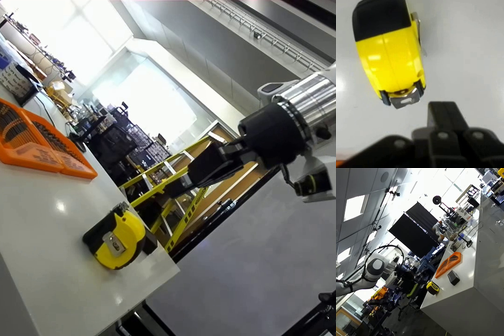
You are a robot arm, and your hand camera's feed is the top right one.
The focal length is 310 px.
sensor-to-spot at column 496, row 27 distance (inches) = 11.9
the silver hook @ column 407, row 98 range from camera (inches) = 9.4
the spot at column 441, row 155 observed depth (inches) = 4.3
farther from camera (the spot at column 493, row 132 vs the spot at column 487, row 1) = spot at column 493, row 132
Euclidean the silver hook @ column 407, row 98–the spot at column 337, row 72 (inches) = 4.4
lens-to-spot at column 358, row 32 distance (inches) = 8.8
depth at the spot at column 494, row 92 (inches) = 13.6
